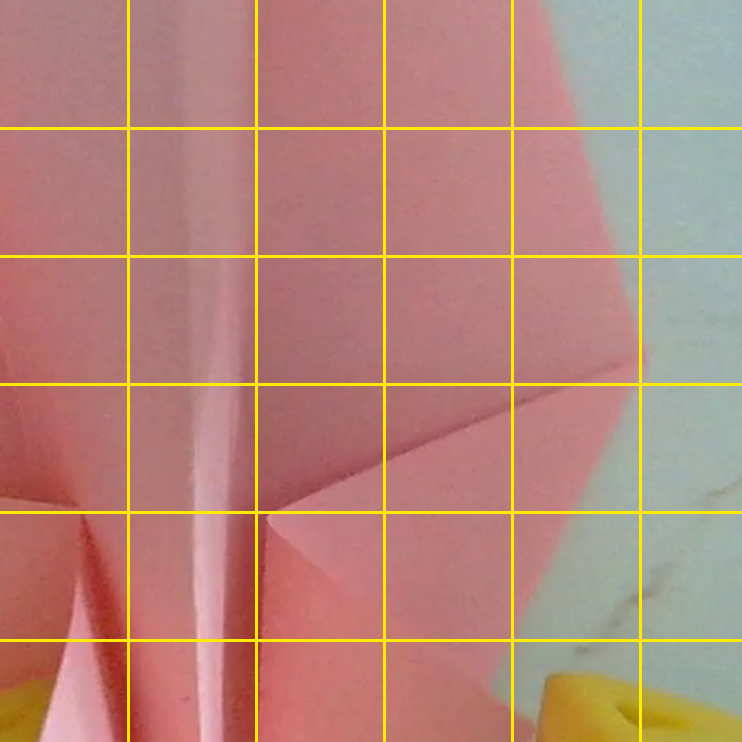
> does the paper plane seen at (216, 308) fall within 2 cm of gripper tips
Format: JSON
{"value": false}
